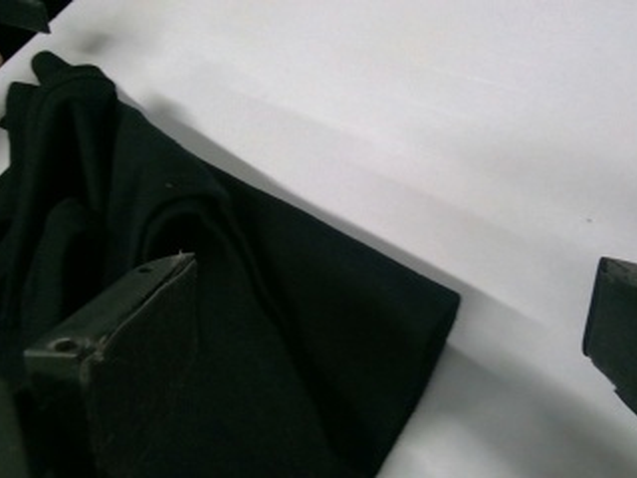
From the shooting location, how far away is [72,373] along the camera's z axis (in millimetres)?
59

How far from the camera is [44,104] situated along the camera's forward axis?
0.226 meters

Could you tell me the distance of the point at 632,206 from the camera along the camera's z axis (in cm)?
13.6

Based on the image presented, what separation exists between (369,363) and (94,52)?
40.7 centimetres

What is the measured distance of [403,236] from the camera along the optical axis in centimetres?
17.0

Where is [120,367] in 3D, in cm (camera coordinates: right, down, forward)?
(-2.9, 1.9, 6.7)

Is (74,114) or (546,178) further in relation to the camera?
(74,114)

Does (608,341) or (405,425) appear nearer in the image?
(608,341)

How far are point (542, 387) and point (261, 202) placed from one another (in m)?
0.124

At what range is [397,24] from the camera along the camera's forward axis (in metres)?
0.235

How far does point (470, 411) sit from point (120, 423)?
103mm

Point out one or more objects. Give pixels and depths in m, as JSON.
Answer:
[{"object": "black garment", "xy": [255, 299], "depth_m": 0.169}]

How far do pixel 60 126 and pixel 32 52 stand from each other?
34.9cm

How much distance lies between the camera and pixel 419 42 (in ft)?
0.721

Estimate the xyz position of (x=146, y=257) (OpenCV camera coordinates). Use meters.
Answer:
(-0.060, 0.007, 0.156)

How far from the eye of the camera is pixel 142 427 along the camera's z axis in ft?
0.239

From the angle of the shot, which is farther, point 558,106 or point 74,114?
point 74,114

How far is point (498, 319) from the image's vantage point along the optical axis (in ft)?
0.455
